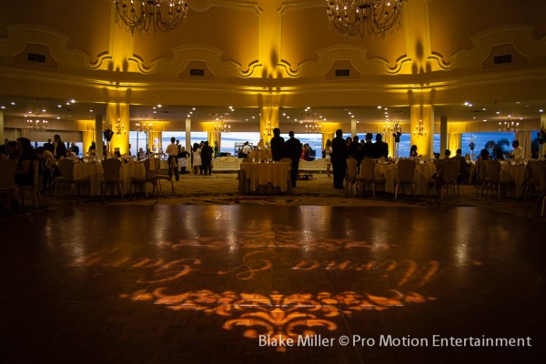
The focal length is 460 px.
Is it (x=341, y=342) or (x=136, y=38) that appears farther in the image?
(x=136, y=38)

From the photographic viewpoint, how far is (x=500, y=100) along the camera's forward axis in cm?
1385

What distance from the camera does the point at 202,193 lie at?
10633mm

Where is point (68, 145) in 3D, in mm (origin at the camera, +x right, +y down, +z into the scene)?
(-11367, -2051, 25469)

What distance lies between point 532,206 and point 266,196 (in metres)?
5.22

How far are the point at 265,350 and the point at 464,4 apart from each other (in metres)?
13.9

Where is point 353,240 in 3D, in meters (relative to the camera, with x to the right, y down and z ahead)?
(0.88, 0.64, 5.02)

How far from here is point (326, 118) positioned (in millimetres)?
23422

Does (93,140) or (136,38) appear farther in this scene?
(93,140)

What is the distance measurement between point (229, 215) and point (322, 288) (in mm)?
3800

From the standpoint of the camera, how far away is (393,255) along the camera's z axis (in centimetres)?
433

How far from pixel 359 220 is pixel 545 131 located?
5.68m

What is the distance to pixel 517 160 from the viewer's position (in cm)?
1090

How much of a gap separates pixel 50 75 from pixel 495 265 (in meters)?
13.8

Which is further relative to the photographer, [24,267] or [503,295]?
[24,267]

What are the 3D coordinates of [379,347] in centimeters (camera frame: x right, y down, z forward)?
(54, 84, 232)

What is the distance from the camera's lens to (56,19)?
13539mm

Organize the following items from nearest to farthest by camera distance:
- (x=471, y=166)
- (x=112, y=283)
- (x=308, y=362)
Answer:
(x=308, y=362) → (x=112, y=283) → (x=471, y=166)

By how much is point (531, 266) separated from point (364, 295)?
1794 millimetres

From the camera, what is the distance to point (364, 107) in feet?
54.3

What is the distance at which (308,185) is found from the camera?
13406 millimetres

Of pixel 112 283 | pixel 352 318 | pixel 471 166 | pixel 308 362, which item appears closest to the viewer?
pixel 308 362

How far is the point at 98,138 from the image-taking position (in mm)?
19922
